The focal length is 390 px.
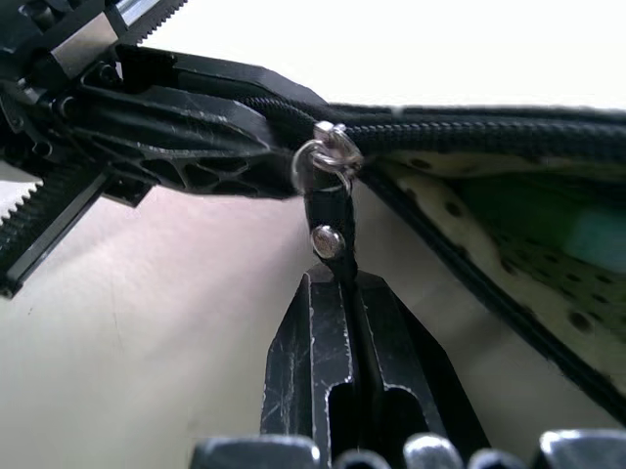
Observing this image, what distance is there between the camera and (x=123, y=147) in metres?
0.090

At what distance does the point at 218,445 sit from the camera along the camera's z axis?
1.95 inches

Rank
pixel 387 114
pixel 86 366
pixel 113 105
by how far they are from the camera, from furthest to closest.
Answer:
pixel 86 366 > pixel 113 105 > pixel 387 114

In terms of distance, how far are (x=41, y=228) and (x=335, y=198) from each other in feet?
0.245

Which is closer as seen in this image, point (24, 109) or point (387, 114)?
point (387, 114)

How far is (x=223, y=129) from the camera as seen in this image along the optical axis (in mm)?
79

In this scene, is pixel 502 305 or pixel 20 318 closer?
pixel 502 305

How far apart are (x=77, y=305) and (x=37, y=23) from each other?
0.107 metres

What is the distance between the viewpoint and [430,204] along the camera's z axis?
8.5cm

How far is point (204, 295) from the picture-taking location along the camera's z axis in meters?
0.139

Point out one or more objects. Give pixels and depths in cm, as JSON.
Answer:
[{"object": "zipper pull strap", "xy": [332, 229], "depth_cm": 7.6}]

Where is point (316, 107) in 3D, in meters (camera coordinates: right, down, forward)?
(0.002, -0.024, 0.074)

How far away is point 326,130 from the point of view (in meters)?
0.069

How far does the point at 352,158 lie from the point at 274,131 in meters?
0.018

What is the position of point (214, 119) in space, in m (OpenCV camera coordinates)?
(-0.019, -0.024, 0.079)

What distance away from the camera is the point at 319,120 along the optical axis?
0.240 ft

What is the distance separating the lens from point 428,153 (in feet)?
0.216

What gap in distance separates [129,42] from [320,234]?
0.078 meters
